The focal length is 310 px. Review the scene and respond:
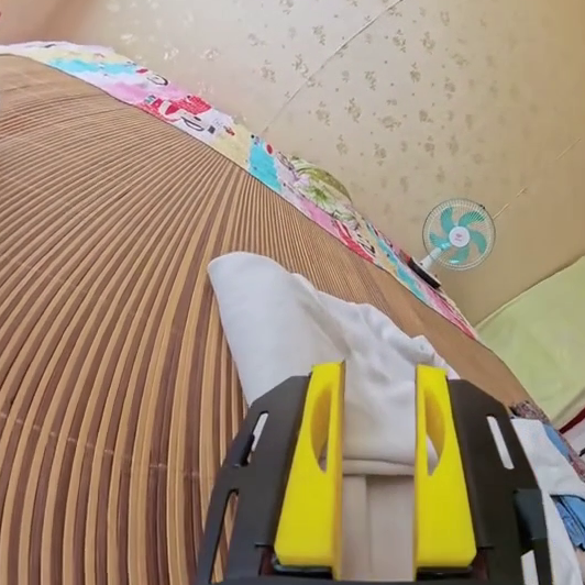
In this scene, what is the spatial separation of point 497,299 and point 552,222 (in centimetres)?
62.4

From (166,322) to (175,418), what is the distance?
7.7cm

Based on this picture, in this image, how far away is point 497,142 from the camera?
1.28m

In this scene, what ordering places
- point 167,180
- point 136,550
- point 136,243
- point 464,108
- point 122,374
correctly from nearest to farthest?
point 136,550, point 122,374, point 136,243, point 167,180, point 464,108

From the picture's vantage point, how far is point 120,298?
20.5 centimetres

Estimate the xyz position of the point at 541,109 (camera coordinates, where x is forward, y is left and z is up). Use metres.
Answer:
(1.165, -1.169, 1.078)

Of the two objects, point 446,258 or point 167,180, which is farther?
point 446,258

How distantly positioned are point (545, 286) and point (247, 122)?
6.483 feet

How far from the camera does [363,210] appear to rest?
1470mm

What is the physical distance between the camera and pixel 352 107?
1.26 m

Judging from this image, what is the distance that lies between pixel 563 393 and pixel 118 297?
202.5 cm

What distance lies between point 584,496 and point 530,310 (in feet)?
5.50

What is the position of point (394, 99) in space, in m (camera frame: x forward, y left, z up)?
(1.235, -0.380, 0.885)

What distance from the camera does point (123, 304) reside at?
204mm

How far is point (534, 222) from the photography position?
4.791 feet

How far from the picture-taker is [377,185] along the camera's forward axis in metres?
1.42

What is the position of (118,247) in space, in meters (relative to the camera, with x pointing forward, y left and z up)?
(0.246, 0.144, 0.042)

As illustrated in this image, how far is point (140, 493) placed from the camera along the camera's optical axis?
11.3cm

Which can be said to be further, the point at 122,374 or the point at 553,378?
the point at 553,378

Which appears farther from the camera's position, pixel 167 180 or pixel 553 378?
pixel 553 378

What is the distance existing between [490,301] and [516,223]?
0.54 meters

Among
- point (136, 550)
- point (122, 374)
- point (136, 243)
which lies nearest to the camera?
point (136, 550)

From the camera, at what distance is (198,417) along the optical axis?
0.17 m
